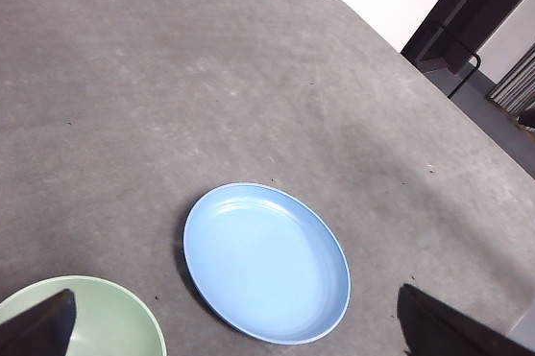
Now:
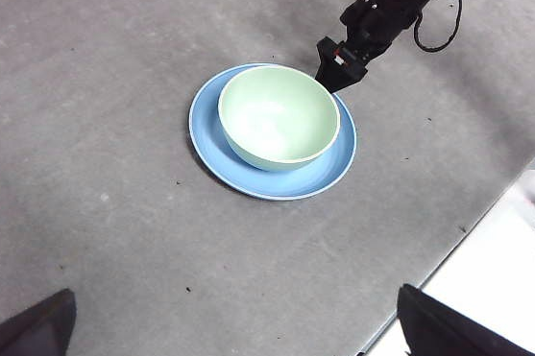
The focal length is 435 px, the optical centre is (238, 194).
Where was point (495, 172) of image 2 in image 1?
hidden
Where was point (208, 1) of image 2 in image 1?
[217, 111]
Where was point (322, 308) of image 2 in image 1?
out of view
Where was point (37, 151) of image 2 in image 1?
[1, 227]
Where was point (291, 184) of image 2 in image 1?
[278, 324]
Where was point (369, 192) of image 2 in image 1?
[355, 348]
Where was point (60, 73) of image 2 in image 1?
[49, 145]
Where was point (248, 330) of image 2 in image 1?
out of view
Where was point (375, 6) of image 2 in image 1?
moved
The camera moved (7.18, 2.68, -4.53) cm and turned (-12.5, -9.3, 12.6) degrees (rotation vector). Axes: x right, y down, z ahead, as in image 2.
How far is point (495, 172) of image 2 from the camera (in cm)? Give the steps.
Match in image 1: hidden, so can't triangulate
Depth ~ 55.3 cm
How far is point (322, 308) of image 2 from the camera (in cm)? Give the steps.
Match in image 1: out of view, so can't triangulate
Depth ~ 43.7 cm
